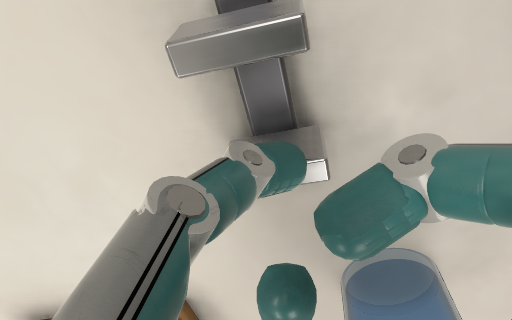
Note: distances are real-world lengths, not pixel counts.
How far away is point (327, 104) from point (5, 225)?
0.771 feet

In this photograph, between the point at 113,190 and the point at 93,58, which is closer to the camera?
the point at 93,58

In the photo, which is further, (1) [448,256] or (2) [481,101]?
(1) [448,256]

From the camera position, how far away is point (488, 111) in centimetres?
19.1

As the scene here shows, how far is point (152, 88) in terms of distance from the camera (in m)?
0.195

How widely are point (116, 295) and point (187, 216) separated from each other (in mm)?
24

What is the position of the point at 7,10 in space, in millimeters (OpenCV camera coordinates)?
(-118, -71, 176)

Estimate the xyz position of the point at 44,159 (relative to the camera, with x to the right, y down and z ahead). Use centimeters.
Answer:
(-12.8, 0.0, 22.6)

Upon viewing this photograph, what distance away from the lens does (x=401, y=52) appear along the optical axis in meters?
0.176

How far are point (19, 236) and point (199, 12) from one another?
0.692 ft

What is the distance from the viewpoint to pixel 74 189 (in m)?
0.238

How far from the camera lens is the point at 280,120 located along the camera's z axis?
0.629ft

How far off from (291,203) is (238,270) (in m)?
0.075

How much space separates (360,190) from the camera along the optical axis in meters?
0.089

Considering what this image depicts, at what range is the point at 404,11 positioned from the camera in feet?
0.545

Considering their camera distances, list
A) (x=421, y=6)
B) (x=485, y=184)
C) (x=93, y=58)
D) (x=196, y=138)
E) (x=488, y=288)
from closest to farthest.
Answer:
1. (x=485, y=184)
2. (x=421, y=6)
3. (x=93, y=58)
4. (x=196, y=138)
5. (x=488, y=288)

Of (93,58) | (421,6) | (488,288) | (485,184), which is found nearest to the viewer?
(485,184)

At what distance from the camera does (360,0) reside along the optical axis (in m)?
0.165

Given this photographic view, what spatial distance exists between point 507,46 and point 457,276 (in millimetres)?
164

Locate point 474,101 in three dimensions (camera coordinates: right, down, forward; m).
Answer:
(0.110, -0.030, 0.188)

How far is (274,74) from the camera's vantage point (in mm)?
178

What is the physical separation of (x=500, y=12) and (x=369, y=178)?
0.129m
